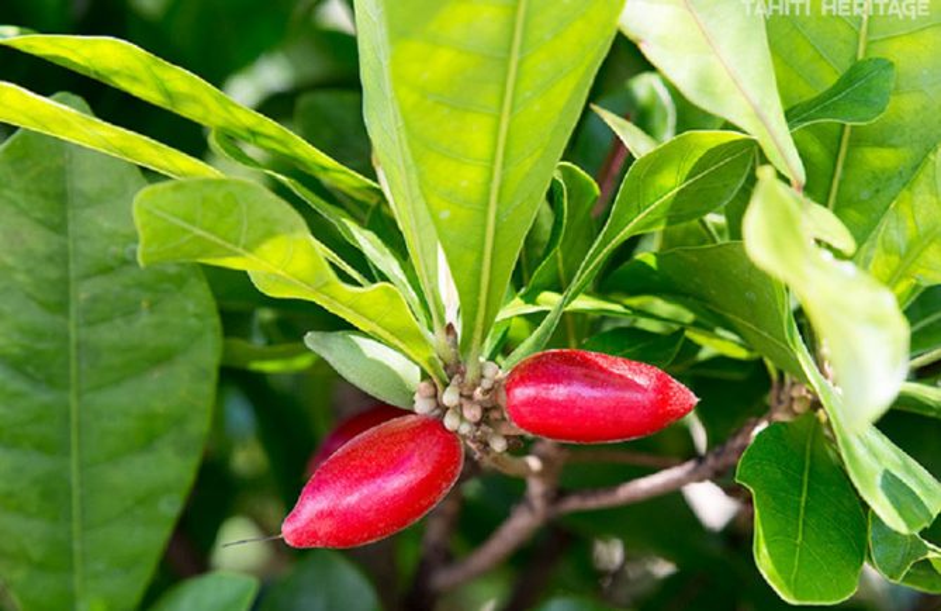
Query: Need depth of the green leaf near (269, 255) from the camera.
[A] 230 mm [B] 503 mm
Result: A
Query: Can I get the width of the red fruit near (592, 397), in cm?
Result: 1.1 cm.
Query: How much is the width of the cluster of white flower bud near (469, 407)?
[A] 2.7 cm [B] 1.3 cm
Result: B
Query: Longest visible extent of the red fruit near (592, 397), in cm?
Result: 2.3 cm.
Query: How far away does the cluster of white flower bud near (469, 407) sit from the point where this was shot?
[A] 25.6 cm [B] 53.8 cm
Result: A
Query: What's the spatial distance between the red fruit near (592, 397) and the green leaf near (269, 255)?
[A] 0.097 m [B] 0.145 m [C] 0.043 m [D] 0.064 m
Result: C
